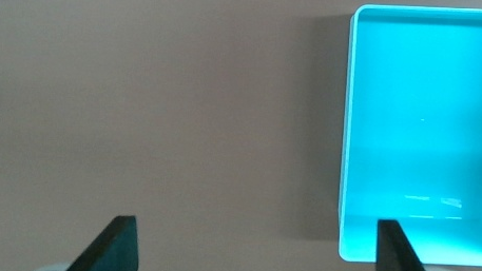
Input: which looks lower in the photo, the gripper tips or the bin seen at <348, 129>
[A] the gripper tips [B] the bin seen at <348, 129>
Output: [A]
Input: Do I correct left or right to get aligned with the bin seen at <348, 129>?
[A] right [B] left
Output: [A]
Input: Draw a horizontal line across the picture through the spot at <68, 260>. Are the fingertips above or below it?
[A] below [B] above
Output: [B]
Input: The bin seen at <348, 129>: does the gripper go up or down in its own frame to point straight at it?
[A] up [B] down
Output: [B]
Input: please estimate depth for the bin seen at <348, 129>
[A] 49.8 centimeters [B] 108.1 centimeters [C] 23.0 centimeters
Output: [A]
